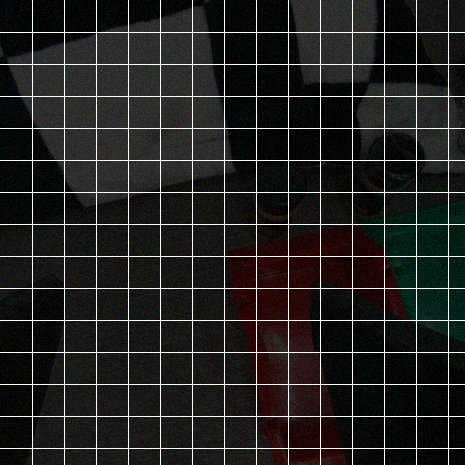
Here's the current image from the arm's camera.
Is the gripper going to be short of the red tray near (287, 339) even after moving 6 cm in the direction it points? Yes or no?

yes

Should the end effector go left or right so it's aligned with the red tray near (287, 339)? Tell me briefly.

Going by the photo, right.

